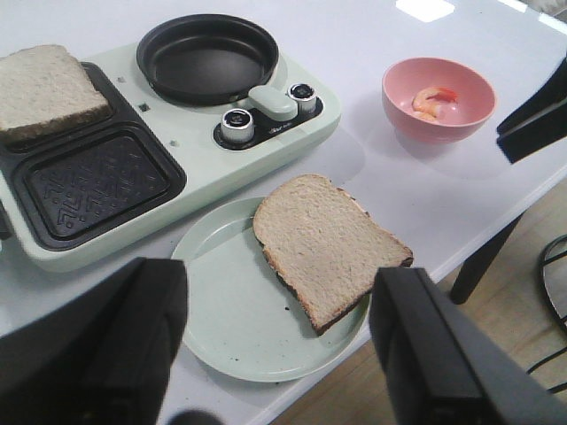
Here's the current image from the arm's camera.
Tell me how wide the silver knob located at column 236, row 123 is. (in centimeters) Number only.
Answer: 3.3
